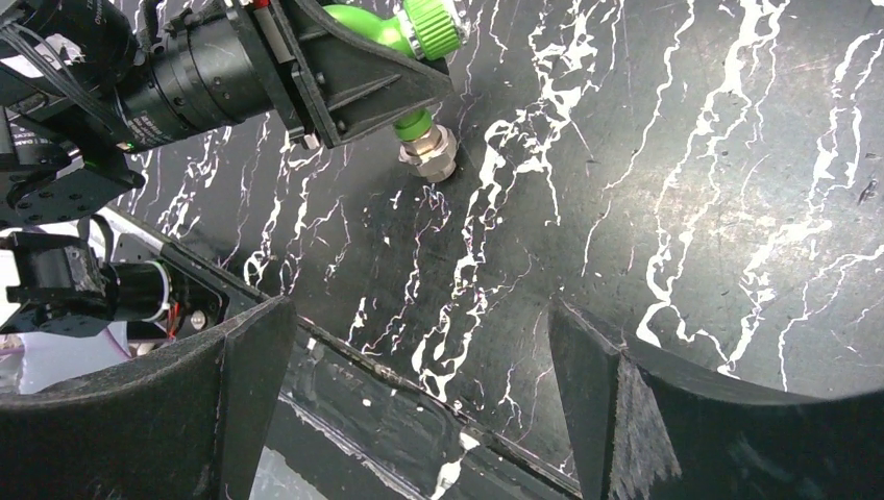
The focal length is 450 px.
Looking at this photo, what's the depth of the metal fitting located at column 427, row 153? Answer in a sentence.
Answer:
From the viewpoint of this photo, the metal fitting located at column 427, row 153 is 32.2 centimetres away.
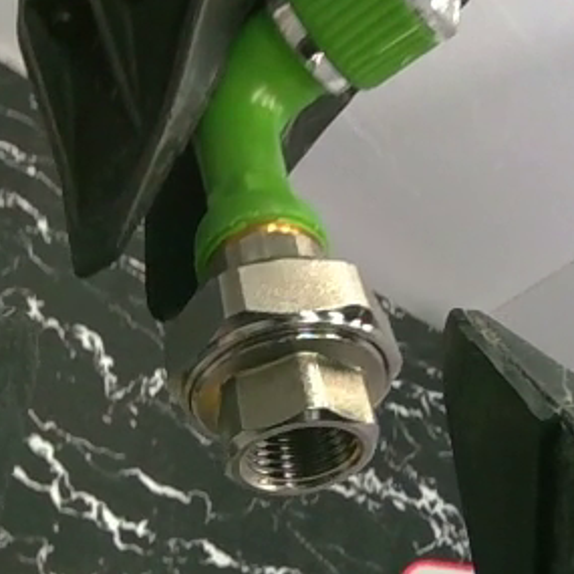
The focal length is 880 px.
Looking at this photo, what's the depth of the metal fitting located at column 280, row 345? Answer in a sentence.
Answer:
From the viewpoint of this photo, the metal fitting located at column 280, row 345 is 14.5 centimetres away.
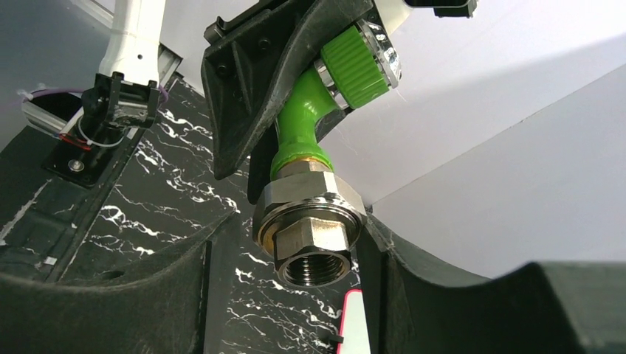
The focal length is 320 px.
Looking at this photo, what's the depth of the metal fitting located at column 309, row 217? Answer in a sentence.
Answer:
From the viewpoint of this photo, the metal fitting located at column 309, row 217 is 10.8 centimetres away.
